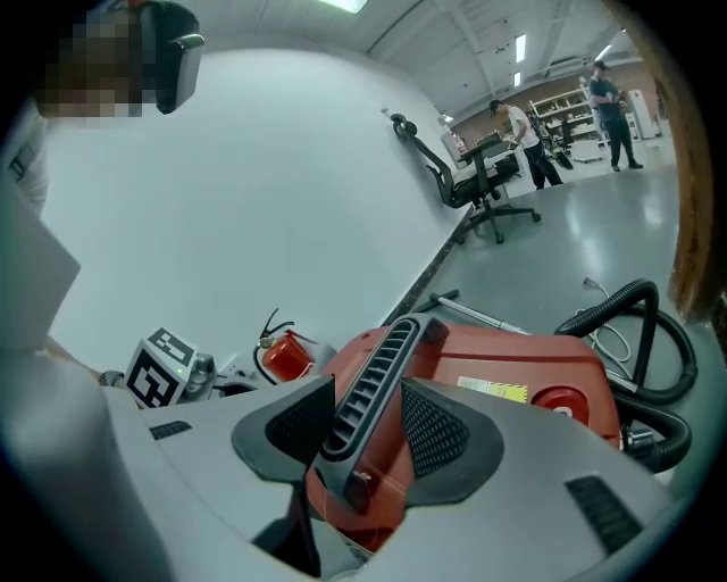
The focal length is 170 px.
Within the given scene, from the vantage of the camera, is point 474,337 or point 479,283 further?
point 479,283

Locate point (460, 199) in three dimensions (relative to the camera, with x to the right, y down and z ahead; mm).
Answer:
(676, -665, 1045)

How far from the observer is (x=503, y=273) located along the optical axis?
29.75 inches

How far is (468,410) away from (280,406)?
86 mm

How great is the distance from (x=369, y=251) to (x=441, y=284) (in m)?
0.510

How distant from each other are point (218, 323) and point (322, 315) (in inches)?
14.75

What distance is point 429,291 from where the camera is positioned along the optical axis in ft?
3.354

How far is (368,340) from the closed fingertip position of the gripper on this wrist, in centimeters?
9.2

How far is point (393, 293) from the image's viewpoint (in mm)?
914

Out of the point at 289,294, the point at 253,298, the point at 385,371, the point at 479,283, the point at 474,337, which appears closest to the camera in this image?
the point at 385,371

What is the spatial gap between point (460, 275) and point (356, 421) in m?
1.080

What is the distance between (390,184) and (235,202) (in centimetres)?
86.0

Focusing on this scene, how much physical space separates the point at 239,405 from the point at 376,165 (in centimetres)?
120.1

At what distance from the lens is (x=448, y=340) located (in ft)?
0.436

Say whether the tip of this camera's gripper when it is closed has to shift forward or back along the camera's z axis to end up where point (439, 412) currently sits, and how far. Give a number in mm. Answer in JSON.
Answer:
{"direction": "back", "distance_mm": 37}

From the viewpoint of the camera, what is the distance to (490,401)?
6.4 centimetres

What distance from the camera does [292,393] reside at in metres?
0.080

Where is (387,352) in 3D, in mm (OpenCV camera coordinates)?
(16, 42, 117)

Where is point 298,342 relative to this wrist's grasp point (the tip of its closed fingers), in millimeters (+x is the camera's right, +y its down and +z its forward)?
(-210, 108, 415)

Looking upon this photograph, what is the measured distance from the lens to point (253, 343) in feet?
1.694

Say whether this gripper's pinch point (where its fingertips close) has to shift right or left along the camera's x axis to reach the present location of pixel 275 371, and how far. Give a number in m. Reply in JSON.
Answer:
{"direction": "left", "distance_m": 0.266}

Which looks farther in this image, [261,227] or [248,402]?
[261,227]

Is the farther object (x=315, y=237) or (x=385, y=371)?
(x=315, y=237)

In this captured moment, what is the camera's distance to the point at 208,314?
437 mm

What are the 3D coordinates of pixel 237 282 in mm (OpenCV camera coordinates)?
(-429, -35, 501)

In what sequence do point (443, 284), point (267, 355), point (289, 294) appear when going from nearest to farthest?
point (267, 355) < point (289, 294) < point (443, 284)

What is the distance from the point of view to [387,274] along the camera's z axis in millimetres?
898
